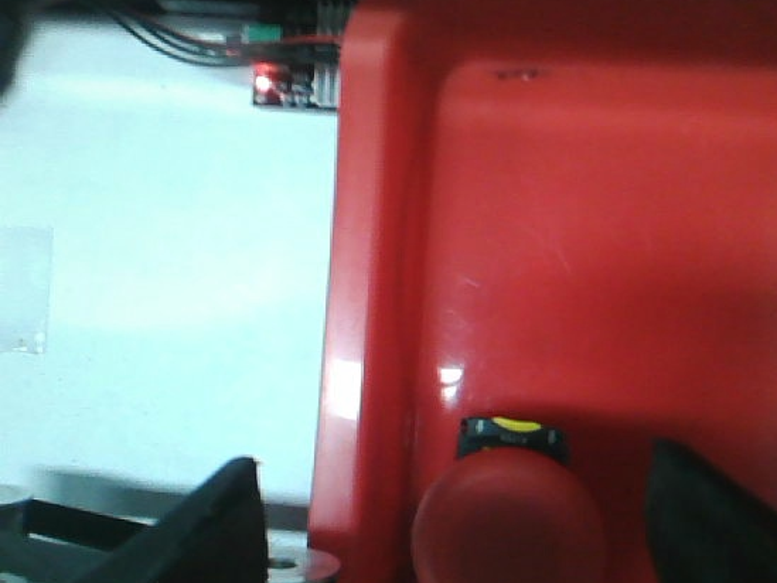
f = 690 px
Across and up/down, how far is the red tray located at column 620, row 224 from where the TCP is pointing?
[A] 5.3 cm to the right and 2.1 cm down
[B] 5.3 cm to the right and 2.1 cm up
[C] 5.3 cm to the left and 2.1 cm up
[D] 5.3 cm to the left and 2.1 cm down
Answer:
[B]
Guess how far the red tray located at column 620, row 224 is from the lens.
[A] 22.0 cm
[B] 5.7 cm
[C] 2.9 cm
[D] 11.2 cm
Answer:
[A]
